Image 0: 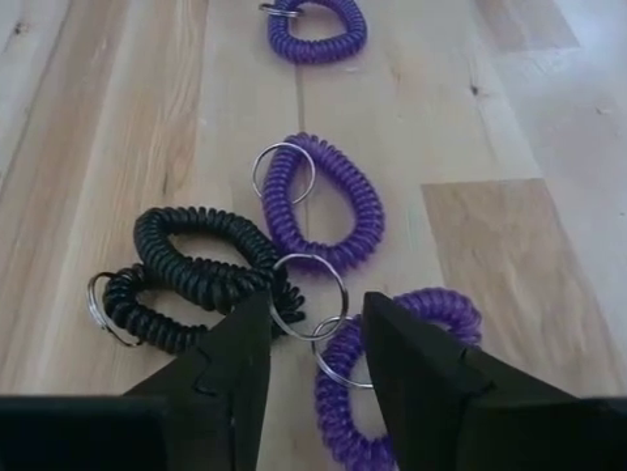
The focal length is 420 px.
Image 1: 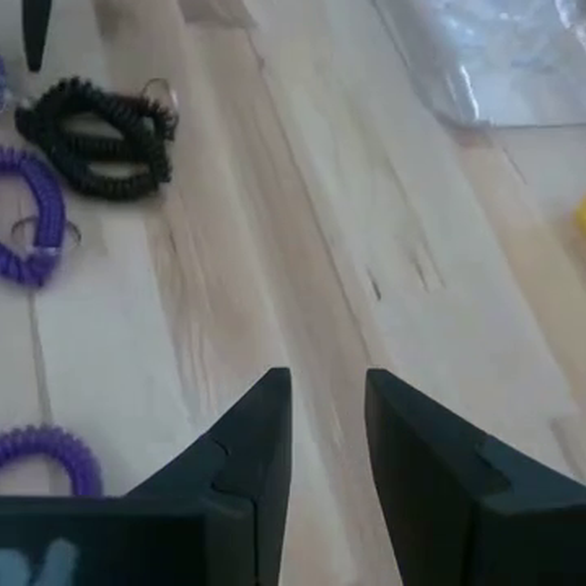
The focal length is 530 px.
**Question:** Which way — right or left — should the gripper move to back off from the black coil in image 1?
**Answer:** Right

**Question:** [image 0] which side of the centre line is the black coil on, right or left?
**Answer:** Left

